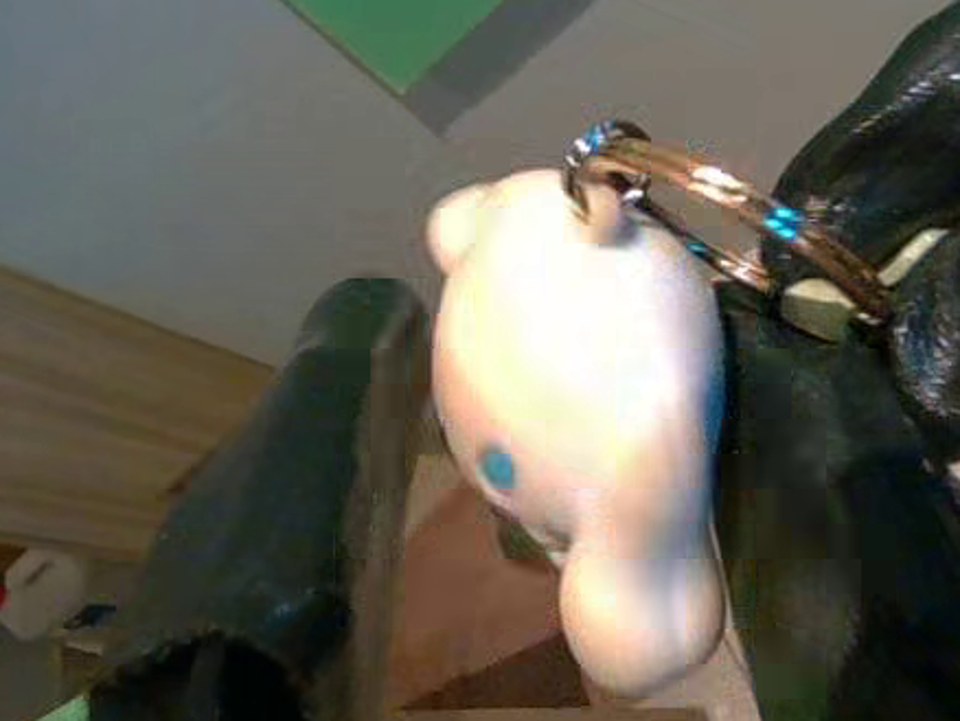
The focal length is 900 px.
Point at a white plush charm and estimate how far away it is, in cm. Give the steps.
Location: (579, 347)
Opposite edges: (571, 205), (591, 675)
Size in the image = √((591 − 571)² + (675 − 205)²) = 470 px
Real size ≈ 4.1 cm
Distance = focal length × real size ÷ size in the image = 900 × 4.1 ÷ 470 = 7.9 cm
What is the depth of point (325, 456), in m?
0.070
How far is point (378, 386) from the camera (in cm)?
8.0
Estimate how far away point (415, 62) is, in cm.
61.7
